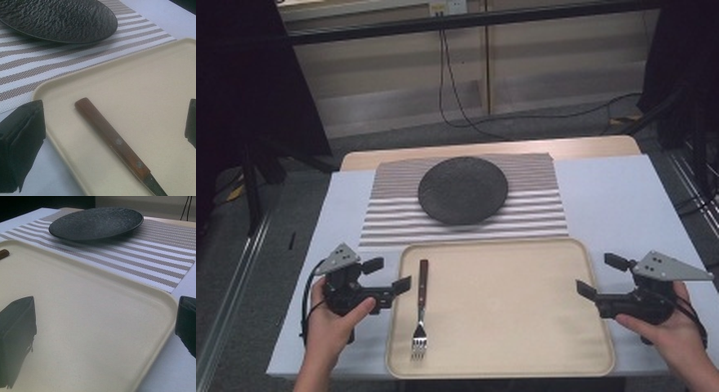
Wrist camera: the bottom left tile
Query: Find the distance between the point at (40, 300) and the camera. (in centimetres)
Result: 22.5 cm.
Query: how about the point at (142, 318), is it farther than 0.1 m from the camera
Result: Yes.
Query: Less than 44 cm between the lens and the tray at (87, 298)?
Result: Yes.
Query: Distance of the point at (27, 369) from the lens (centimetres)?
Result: 15.3 cm.
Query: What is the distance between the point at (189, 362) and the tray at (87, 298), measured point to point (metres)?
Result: 0.124 m.
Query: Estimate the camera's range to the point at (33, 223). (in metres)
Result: 0.496 m.
